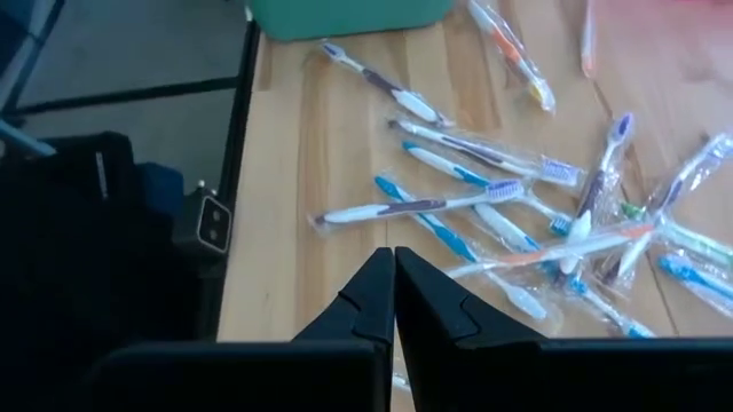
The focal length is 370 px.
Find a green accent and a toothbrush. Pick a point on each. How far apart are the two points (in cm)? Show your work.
Green accent: at (291, 18), depth ~ 42.9 cm
Toothbrush: at (408, 98), depth ~ 39.2 cm
Difference in the image plane ~ 16.7 cm
Depth difference = 42.9 - 39.2 = 3.7 cm
Total distance = sqrt(difference in the image plane**2 + depth difference**2) = sqrt(16.7**2 + 3.7**2) = 17.1 cm
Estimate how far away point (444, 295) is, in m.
0.075
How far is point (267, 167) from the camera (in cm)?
39.1
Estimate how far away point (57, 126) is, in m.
1.701
